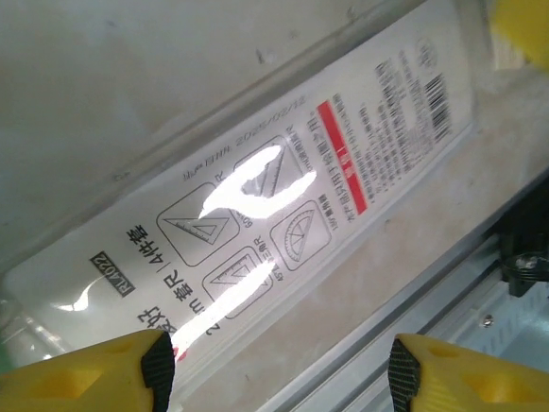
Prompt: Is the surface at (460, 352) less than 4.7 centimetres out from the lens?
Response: nope

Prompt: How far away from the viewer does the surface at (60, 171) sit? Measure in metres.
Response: roughly 0.115 metres

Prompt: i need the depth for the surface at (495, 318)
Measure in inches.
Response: roughly 10.9 inches

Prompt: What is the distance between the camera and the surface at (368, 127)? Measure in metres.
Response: roughly 0.168 metres

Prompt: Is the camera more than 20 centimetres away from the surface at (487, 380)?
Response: nope

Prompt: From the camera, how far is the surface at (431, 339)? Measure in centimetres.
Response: roughly 8.6 centimetres

